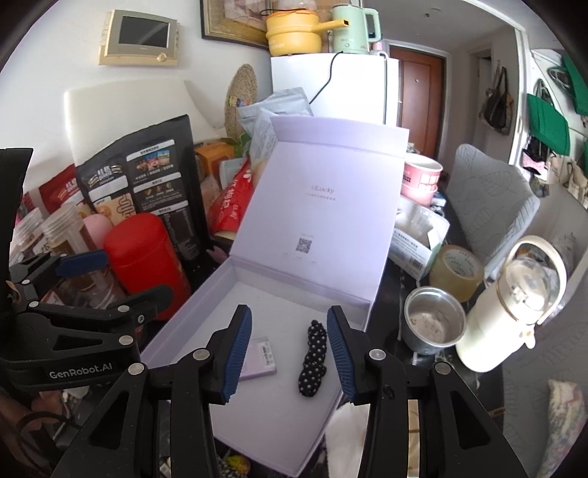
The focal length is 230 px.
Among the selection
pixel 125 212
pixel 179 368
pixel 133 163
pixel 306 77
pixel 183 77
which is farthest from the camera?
pixel 306 77

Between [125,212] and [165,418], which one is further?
[125,212]

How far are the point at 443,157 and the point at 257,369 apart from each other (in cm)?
372.2

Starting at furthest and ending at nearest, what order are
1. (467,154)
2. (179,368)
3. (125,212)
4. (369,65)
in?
1. (369,65)
2. (467,154)
3. (125,212)
4. (179,368)

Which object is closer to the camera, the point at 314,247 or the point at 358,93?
the point at 314,247

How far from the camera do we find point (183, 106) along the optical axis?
0.449m

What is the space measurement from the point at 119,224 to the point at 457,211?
0.831 meters

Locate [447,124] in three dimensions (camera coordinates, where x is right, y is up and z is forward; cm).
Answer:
(232.4, 186.1, 233.8)

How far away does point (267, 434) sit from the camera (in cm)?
19.2

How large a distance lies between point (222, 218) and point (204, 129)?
0.284 m

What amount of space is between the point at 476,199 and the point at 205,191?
28.16 inches

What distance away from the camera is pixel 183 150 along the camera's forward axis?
0.295 m

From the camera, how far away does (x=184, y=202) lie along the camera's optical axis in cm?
33.1

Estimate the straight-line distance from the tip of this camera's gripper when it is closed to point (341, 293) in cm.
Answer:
16.5

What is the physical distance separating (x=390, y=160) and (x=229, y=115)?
40.4cm

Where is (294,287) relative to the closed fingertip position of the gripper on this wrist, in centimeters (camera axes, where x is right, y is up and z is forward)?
(0.7, -1.5, 18.6)

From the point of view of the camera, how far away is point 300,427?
19.6cm

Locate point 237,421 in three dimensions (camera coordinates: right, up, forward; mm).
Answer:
(-59, -197, 202)

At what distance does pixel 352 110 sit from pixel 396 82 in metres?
0.220

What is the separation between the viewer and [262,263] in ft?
1.056

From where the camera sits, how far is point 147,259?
0.252 m

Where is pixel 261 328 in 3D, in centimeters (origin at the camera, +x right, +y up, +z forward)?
(-3.9, -10.9, 30.4)

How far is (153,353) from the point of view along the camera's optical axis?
22.8 centimetres

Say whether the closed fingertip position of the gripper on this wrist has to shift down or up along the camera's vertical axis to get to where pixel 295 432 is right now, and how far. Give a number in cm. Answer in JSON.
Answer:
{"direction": "down", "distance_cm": 16.5}

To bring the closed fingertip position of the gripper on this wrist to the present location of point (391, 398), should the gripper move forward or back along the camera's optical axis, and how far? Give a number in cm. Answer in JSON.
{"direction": "back", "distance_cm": 7.3}

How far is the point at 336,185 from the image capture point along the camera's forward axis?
0.317 metres

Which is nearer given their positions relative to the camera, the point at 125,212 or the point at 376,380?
the point at 376,380
